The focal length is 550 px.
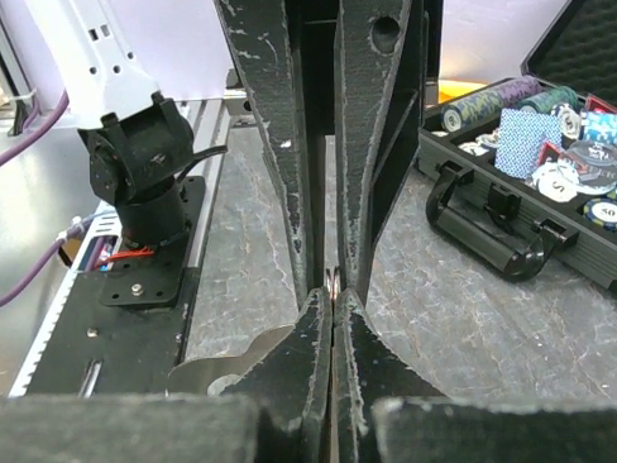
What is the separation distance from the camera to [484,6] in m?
0.723

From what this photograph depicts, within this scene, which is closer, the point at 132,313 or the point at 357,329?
the point at 357,329

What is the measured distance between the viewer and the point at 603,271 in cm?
44.7

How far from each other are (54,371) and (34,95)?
49.6 cm

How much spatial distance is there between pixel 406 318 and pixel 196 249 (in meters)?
0.224

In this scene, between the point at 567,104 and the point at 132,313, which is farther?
the point at 567,104

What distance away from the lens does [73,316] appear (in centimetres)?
49.5

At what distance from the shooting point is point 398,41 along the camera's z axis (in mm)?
142

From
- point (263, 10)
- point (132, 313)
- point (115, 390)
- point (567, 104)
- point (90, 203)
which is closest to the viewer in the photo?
point (263, 10)

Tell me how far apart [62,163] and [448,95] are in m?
0.518

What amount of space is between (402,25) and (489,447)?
0.420 ft

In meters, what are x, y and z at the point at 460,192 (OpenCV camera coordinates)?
(0.156, -0.039, 0.551)

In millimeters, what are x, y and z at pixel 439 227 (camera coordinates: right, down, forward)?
(131, -4, 537)

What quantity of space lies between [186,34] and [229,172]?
0.231 m

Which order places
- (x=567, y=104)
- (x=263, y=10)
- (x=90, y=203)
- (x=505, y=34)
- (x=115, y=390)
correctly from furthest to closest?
1. (x=505, y=34)
2. (x=90, y=203)
3. (x=567, y=104)
4. (x=115, y=390)
5. (x=263, y=10)

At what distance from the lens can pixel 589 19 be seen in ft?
2.173

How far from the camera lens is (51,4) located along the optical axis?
412 mm

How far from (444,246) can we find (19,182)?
1.679 ft

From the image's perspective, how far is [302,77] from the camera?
6.00 inches

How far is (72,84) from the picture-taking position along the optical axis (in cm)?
44.3

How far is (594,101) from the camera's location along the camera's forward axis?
597mm

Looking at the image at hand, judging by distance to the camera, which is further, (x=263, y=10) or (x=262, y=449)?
(x=263, y=10)

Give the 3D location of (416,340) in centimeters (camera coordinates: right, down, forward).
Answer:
(9.0, 9.0, 44.6)
